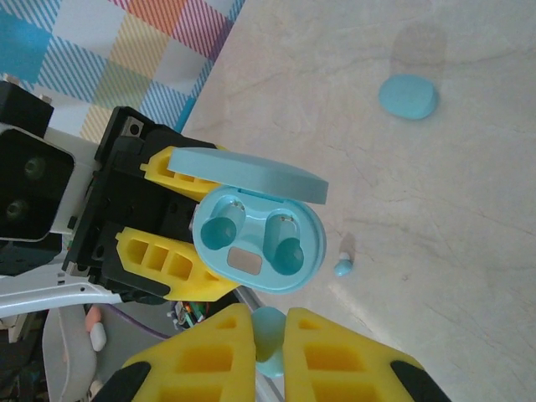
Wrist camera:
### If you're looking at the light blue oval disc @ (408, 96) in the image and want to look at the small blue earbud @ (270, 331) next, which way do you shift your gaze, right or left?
left

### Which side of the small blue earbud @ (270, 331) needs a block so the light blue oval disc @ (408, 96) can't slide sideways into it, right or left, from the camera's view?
right

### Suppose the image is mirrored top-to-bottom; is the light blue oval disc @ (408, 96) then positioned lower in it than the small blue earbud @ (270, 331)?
yes

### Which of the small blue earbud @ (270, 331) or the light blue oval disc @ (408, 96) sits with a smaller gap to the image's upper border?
the light blue oval disc

